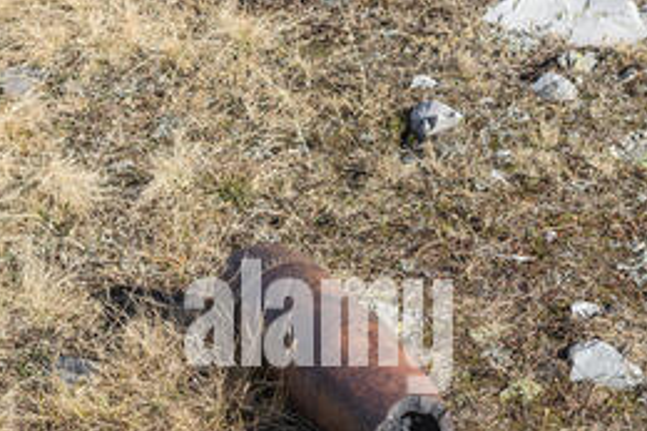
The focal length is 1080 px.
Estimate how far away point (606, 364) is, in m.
4.531
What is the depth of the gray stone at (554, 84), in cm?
630.5
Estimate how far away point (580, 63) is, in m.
6.543
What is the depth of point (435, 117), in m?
5.992
